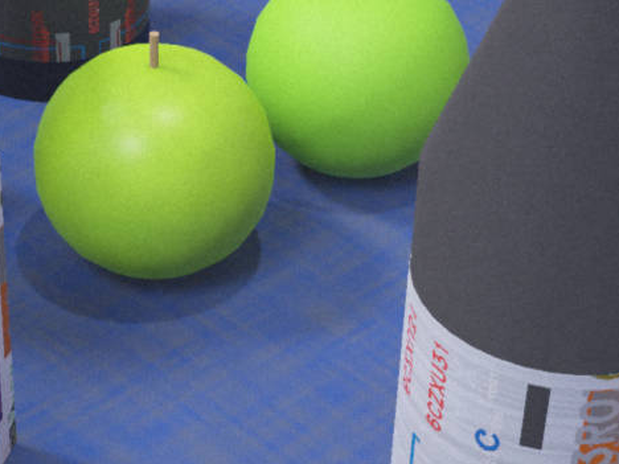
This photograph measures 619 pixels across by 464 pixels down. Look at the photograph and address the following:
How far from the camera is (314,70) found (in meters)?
0.576

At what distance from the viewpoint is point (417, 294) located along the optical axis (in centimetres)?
38.2

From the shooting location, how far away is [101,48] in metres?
0.636

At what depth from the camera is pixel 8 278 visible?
0.568 m

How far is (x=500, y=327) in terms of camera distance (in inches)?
14.32

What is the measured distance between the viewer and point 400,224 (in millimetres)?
596

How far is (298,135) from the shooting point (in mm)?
588

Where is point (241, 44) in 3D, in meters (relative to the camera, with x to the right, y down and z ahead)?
(-0.023, -0.063, 0.675)

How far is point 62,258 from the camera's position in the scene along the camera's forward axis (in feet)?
1.890

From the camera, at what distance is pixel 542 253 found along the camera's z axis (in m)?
0.352
